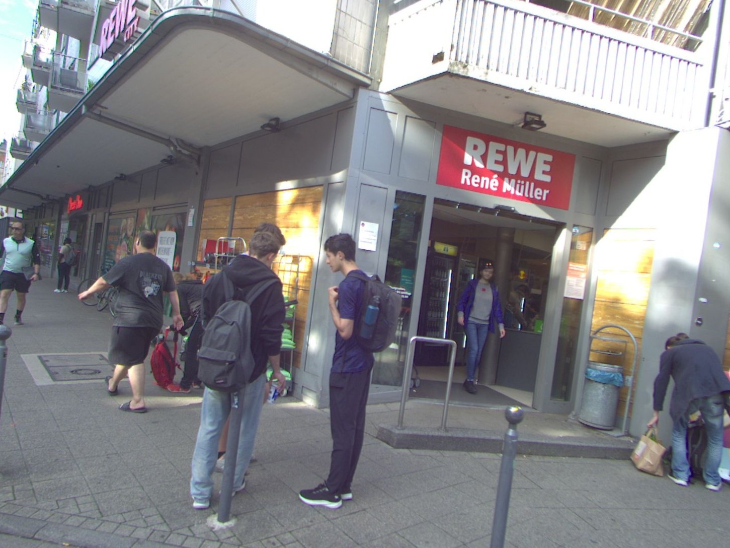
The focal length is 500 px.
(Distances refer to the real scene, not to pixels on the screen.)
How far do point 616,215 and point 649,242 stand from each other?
0.53 metres

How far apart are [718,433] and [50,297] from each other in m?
15.2

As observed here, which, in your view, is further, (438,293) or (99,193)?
(99,193)

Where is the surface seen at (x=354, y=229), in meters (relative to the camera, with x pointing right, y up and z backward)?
(-0.12, 0.47, -5.52)

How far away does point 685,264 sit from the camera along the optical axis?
18.2ft

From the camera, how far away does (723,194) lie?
548 centimetres

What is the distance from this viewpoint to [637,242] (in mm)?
6084

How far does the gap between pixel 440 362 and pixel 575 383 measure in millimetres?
2972

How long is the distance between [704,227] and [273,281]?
4.85m

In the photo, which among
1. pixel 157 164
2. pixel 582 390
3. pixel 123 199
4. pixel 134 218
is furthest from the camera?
pixel 123 199

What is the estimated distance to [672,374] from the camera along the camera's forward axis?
4.92 meters

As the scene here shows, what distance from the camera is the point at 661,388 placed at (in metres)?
4.92

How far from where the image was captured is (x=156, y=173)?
10961 mm

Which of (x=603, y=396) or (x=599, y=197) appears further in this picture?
(x=599, y=197)

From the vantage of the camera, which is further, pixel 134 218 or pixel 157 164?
pixel 134 218

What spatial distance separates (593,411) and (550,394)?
1.89 ft

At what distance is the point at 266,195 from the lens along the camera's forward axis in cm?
696

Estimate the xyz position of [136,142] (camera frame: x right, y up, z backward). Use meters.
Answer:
(-4.36, 2.39, -9.31)

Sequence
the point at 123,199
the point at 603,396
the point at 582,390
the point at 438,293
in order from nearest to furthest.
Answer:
the point at 603,396 < the point at 582,390 < the point at 438,293 < the point at 123,199

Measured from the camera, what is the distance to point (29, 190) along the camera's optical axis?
20086mm

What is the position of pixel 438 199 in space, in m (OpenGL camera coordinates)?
(0.85, 0.84, -5.92)

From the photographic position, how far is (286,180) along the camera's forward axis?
258 inches

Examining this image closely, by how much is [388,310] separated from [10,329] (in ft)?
25.8
